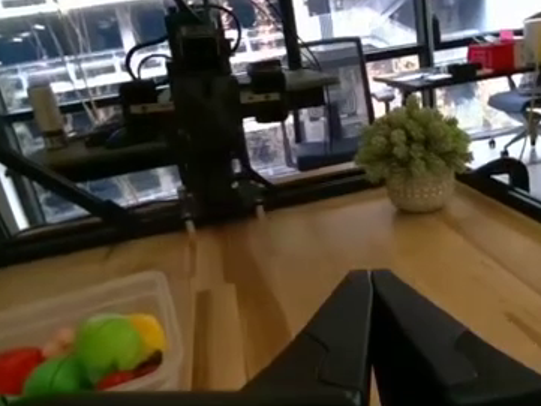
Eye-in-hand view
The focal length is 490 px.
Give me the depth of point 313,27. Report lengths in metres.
3.685 m.
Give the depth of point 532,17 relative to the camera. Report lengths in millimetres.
3569 mm.
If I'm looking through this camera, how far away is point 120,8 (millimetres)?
3599 mm.
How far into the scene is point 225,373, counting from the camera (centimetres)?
41.2 cm.
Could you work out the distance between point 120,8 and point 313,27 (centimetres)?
139.0 cm.
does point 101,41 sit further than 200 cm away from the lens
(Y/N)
Y.
